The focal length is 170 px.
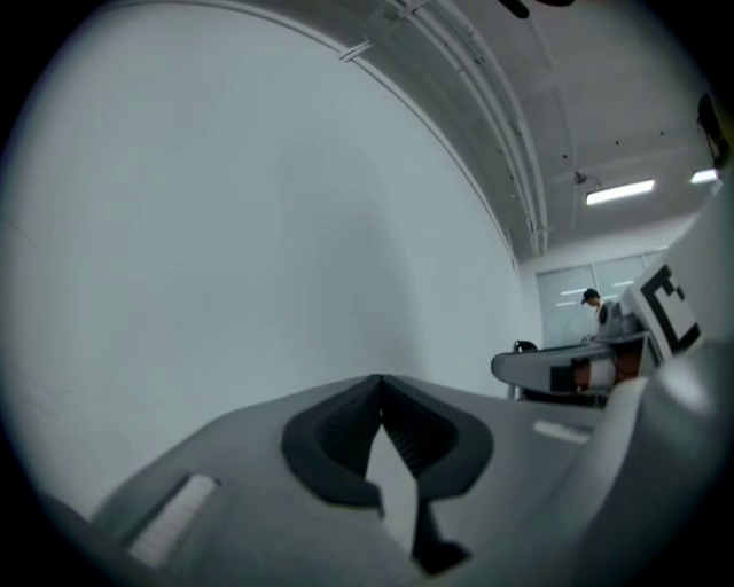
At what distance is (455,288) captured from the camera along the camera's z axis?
49.9cm

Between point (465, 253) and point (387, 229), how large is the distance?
0.44 m

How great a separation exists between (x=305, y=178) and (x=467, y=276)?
0.59m

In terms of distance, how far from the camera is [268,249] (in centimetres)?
18.0

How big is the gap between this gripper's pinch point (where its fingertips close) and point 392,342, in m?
0.19

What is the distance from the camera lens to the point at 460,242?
1.954 ft

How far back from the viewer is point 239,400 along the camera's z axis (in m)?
0.13

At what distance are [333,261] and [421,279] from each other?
8.51 inches

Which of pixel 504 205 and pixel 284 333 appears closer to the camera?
pixel 284 333

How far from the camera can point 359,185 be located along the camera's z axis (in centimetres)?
29.1

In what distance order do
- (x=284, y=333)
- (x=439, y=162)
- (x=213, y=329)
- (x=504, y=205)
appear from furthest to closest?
(x=504, y=205), (x=439, y=162), (x=284, y=333), (x=213, y=329)

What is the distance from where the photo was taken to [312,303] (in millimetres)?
208

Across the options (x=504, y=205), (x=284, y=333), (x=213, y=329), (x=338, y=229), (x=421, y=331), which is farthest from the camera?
(x=504, y=205)

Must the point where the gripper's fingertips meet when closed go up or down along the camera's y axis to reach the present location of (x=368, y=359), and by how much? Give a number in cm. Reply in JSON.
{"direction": "down", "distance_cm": 5.1}

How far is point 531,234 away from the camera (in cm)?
198.3

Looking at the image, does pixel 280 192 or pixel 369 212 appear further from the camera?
pixel 369 212

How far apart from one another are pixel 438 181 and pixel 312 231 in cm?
58.6

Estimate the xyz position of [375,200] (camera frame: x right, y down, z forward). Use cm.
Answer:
(0.3, -17.7, 31.4)

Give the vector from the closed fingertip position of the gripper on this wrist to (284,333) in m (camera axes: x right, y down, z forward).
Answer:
(-0.109, -0.005, 0.071)

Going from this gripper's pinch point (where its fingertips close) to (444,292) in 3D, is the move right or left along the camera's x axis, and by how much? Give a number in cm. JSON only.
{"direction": "right", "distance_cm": 18.1}

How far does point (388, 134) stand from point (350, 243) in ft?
1.35

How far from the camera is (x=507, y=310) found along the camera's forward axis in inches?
44.38

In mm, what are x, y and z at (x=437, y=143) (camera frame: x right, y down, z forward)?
(330, -764, 706)

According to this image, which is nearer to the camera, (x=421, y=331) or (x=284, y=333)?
(x=284, y=333)

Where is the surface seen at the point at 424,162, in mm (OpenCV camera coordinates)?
(184, -466, 527)

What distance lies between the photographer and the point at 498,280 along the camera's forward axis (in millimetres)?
1021

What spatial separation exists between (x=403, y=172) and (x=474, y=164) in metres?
1.79
